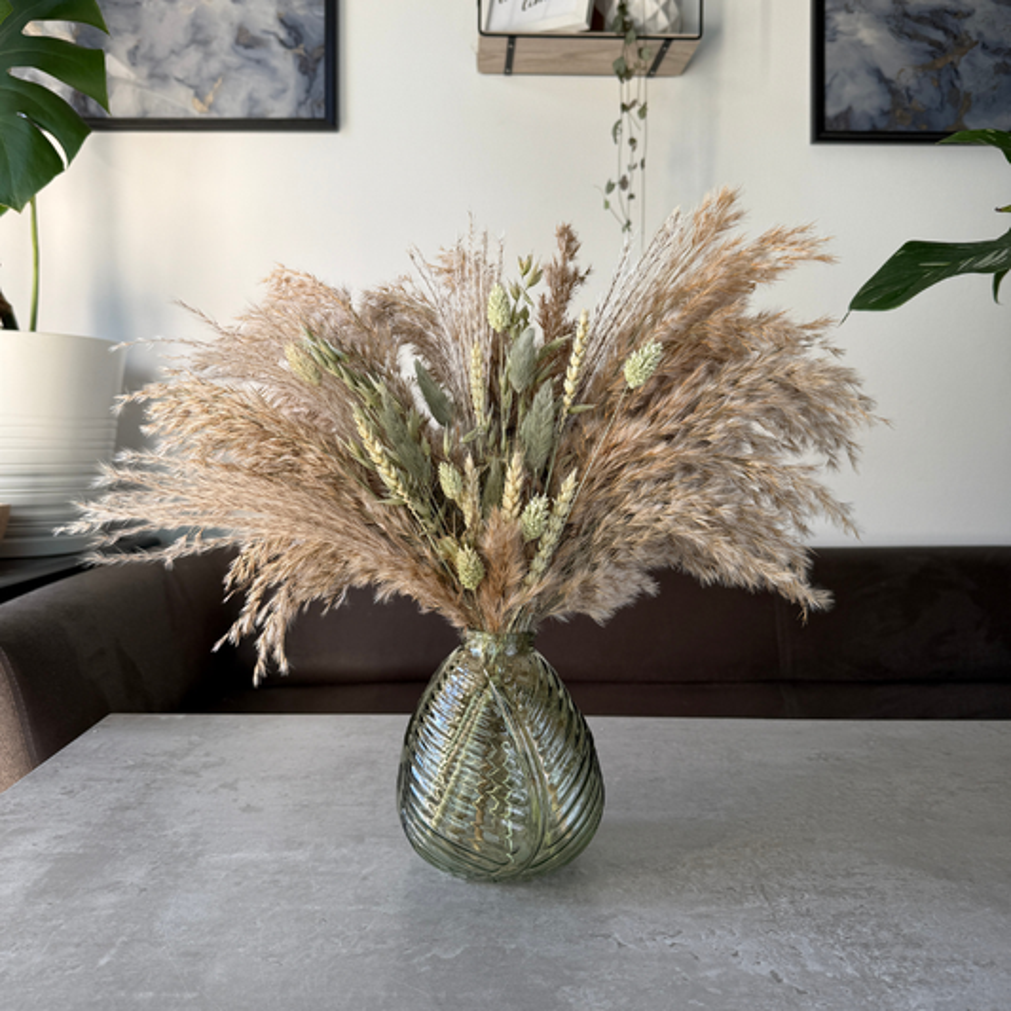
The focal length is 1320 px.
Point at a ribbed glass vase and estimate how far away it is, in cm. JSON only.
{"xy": [499, 765], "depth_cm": 97.8}
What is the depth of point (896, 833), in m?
1.098
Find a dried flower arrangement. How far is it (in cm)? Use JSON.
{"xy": [501, 435], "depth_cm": 100.0}
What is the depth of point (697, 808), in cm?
114.8
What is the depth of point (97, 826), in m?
1.109
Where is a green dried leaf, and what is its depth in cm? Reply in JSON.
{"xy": [539, 429], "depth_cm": 95.7}
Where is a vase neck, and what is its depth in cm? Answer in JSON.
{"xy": [497, 642], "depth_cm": 100.1}
